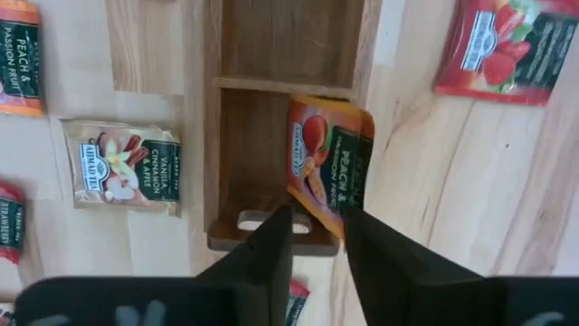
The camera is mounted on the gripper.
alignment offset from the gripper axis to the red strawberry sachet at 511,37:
12 cm to the right, then 7 cm up
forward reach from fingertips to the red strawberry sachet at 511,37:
10 cm
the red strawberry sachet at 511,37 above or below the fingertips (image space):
above
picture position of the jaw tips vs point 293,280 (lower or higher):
higher
